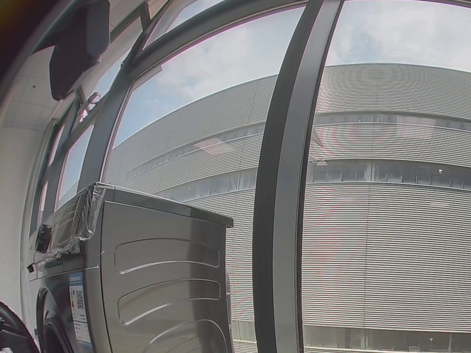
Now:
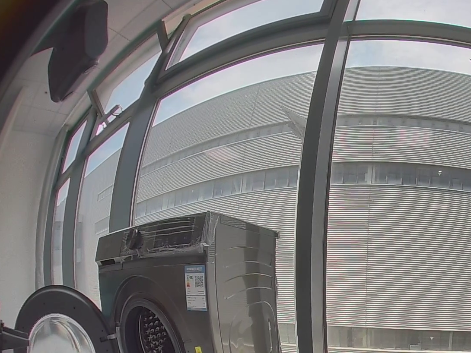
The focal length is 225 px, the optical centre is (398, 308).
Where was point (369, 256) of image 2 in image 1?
[360, 252]
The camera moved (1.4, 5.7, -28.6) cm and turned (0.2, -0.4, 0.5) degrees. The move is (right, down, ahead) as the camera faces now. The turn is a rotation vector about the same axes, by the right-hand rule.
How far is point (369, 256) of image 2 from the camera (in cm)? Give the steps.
Same point in image 1: (360, 252)
Lens distortion: small
With the camera's turn undone = (360, 252) rotated by (-0.2, 0.4, -0.5) degrees = (361, 253)
Parallax in x = 361 - 369 = -8 px, too small to triangulate
Estimated depth ~ 95.9 cm
